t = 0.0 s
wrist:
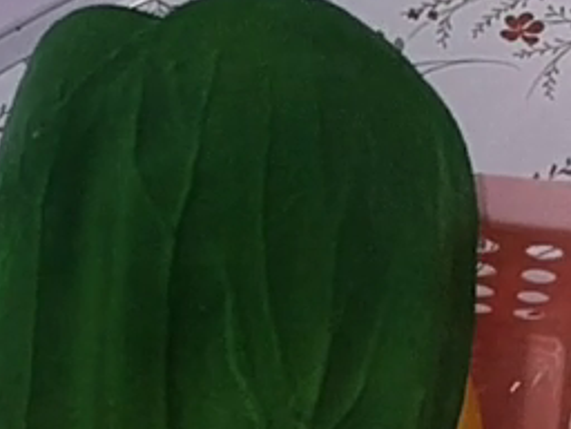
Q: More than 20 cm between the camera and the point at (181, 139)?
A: no
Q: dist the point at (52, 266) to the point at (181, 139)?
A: 2.2 cm
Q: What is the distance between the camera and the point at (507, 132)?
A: 24.8 cm
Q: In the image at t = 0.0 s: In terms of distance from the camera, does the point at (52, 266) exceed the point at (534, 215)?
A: no
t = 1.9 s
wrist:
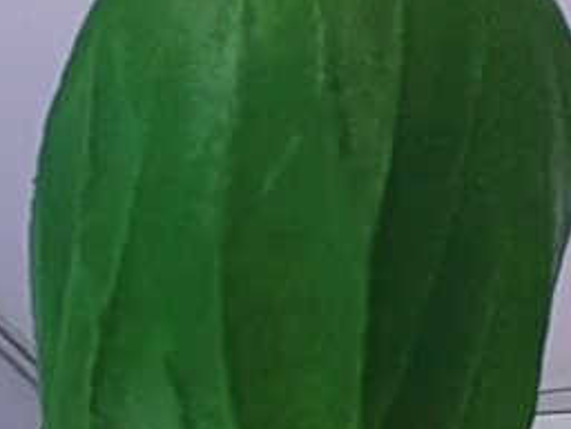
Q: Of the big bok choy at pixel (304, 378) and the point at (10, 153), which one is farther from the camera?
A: the point at (10, 153)
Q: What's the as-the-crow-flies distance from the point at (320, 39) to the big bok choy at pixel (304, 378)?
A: 2.8 cm
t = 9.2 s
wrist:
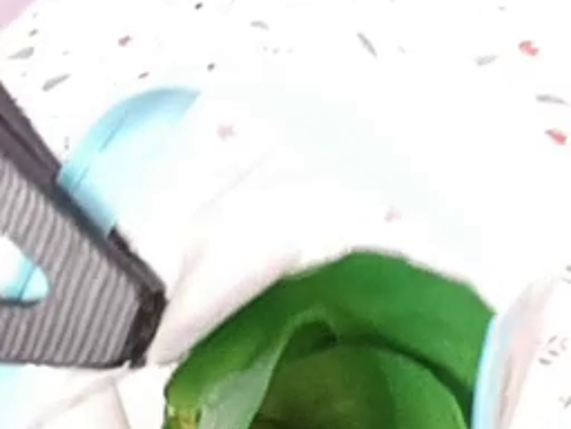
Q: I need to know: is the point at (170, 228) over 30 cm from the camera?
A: no
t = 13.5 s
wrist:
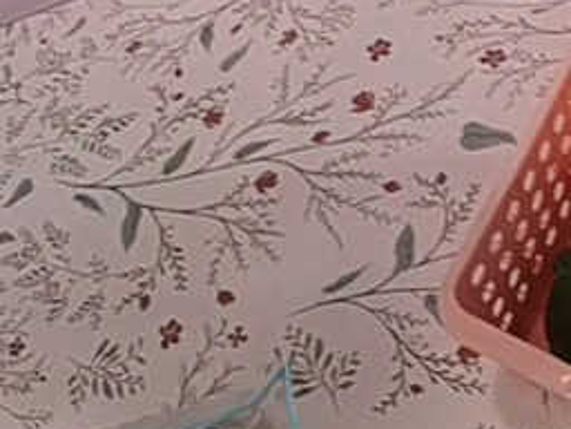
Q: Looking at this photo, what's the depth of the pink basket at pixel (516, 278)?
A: 31.3 cm
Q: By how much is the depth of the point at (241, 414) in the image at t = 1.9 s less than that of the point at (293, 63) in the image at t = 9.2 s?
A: 44.7 cm
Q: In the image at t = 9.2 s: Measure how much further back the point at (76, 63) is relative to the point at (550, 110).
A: 12.2 cm
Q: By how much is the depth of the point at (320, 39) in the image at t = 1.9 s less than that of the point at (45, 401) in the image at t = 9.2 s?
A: 5.8 cm
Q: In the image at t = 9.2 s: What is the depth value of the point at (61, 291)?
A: 11.0 cm
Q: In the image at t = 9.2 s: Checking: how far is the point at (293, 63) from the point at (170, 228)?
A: 39.9 cm
